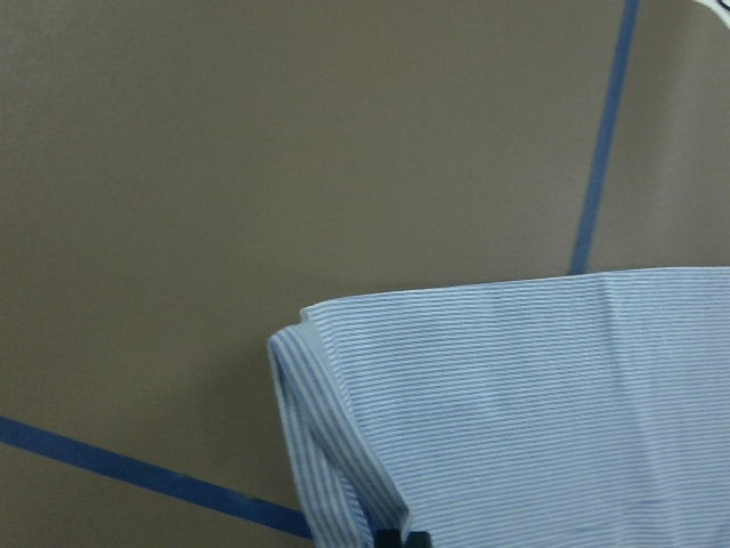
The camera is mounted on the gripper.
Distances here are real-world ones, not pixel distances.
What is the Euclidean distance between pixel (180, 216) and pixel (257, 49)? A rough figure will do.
about 11 cm

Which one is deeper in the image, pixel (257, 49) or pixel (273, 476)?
pixel (257, 49)

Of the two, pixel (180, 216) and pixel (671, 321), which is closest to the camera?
pixel (180, 216)

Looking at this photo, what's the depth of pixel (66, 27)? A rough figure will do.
about 27 cm

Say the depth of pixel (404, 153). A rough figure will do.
about 30 cm

